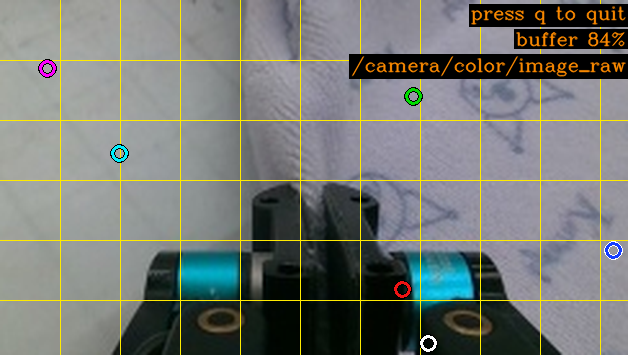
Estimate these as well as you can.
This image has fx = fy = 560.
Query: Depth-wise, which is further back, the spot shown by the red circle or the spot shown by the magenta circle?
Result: spot shown by the magenta circle
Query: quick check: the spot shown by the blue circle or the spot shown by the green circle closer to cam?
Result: spot shown by the blue circle
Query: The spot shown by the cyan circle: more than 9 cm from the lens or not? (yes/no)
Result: yes
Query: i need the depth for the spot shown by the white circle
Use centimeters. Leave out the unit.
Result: 6.9
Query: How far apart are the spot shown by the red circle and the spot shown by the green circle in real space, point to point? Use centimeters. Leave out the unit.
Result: 7.5
